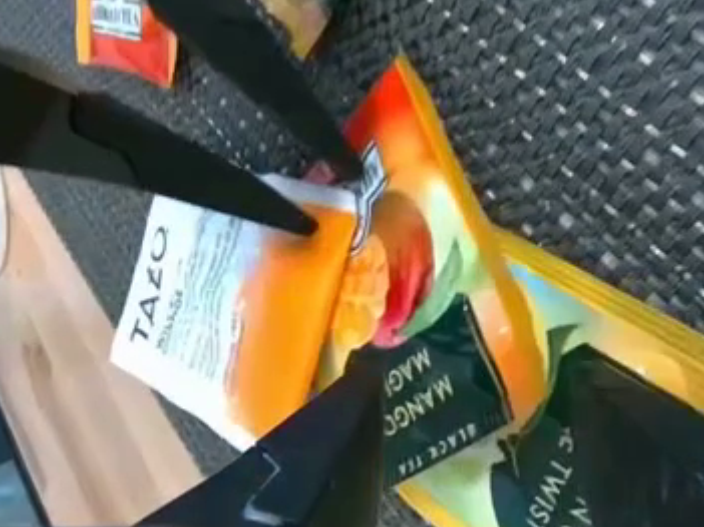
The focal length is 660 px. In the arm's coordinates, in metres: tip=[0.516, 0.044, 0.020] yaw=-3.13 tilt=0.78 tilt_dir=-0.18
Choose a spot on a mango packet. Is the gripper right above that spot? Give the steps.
Mango packet: at (442, 361)
Spot straight below the gripper: (530, 382)
Offset right in the picture: about -0.018 m
Offset up in the picture: about 0.000 m
Picture right, in the arm's axes = (cos(yaw), sin(yaw)) = (cos(-3.13), sin(-3.13)) = (-1.000, -0.012)
Picture up, in the arm's axes = (-sin(yaw), cos(yaw)) = (0.012, -1.000)
Move = offset right * picture right + offset up * picture up = -0.018 * (-1.000, -0.012) + 0.000 * (0.012, -1.000) = (0.018, 0.000) m
Target = tip + move = (0.516, 0.044) + (0.018, 0.000) = (0.534, 0.044) m
Length of the move = sqrt(0.018^2 + 0.000^2) = 0.018 m
Lined up (within 0.02 m)? 0.018 < 0.02, so yes
